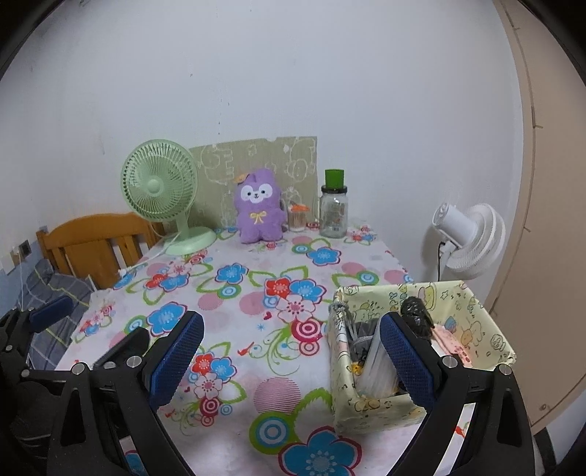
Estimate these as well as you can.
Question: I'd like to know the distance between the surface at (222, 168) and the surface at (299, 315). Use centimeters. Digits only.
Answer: 52.3

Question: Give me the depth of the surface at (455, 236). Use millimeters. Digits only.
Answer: 603

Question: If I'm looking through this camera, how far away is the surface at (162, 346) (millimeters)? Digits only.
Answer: 76

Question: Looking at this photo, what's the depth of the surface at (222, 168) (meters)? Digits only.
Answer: 0.659

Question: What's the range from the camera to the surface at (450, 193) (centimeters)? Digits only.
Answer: 70.3

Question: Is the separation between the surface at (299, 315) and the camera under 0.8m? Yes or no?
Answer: yes

